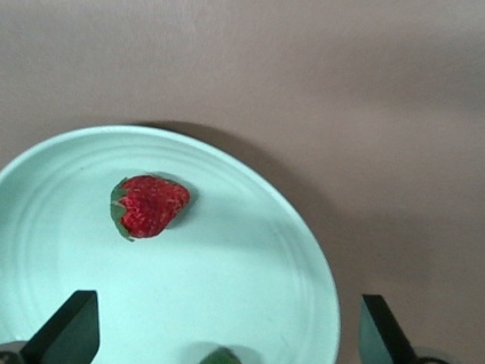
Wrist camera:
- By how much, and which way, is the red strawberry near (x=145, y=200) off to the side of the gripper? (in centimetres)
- For the fingers to line up with the red strawberry near (x=145, y=200), the hand should shift 4.2cm left.
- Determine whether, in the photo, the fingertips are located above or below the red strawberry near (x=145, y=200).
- The fingertips appear below the red strawberry near (x=145, y=200) in the photo.
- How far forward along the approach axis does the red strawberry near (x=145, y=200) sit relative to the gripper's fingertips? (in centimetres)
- Ignoring sideways offset, the red strawberry near (x=145, y=200) is ahead of the fingertips along the tool axis by 4.6cm.
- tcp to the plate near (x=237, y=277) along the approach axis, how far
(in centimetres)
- The approach depth from the fingertips to the plate is about 7.2cm.
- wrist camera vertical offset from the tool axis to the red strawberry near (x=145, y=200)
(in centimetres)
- The vertical component of the red strawberry near (x=145, y=200)'s offset from the gripper axis, in the wrist image, is 3.5cm up.
